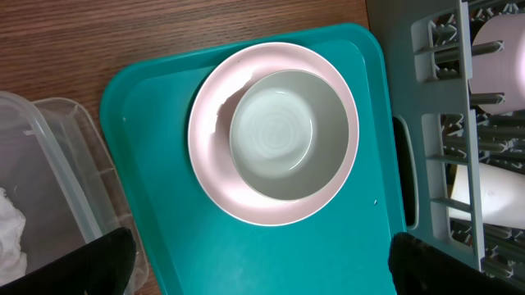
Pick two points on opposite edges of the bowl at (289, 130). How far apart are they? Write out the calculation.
True size ≈ 12.3 cm
Edges: (289, 70), (289, 200)
Apparent size = 200 − 70 = 130 px
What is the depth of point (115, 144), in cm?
23.3
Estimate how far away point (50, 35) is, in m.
0.222
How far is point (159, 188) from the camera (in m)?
0.260
